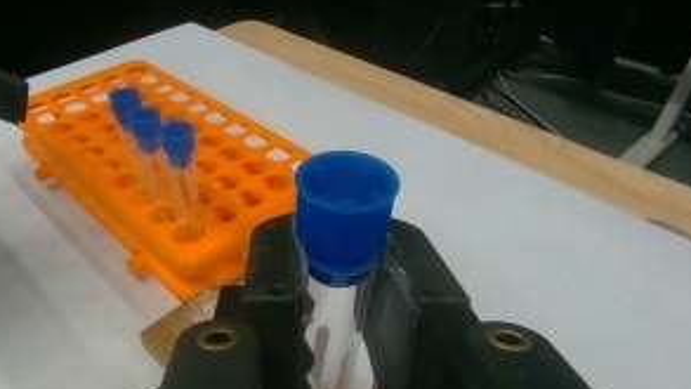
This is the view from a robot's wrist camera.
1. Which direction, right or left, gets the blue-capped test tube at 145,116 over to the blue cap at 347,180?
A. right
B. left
A. right
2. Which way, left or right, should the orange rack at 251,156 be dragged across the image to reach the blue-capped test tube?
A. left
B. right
A. left
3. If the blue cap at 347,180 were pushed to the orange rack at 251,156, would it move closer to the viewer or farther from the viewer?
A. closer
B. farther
B. farther
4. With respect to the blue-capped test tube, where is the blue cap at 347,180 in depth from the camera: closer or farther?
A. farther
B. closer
B. closer
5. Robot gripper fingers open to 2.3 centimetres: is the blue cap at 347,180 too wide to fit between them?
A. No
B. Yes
A. No
